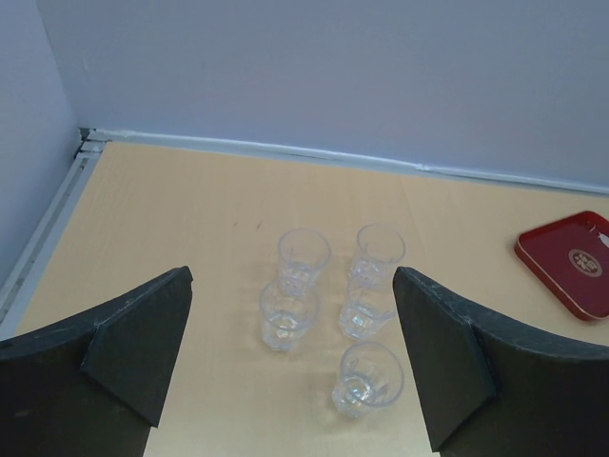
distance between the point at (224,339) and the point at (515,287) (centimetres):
42.7
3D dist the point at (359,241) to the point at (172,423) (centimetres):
32.8
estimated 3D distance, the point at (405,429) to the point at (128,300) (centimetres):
37.5
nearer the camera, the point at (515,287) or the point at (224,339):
point at (224,339)
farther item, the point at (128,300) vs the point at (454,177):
point at (454,177)
